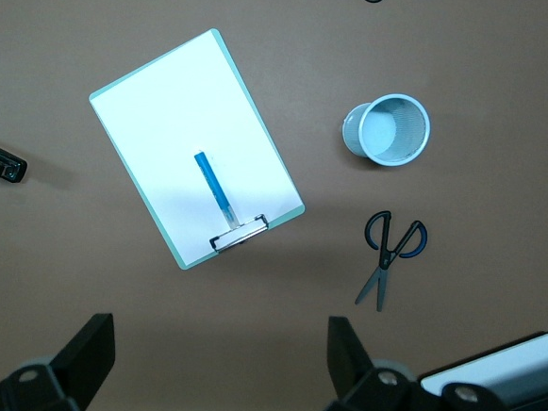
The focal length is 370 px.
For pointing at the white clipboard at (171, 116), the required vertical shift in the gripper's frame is up.
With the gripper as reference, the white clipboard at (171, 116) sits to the left.
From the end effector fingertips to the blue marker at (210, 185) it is 400mm.
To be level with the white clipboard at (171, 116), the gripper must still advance 409mm.
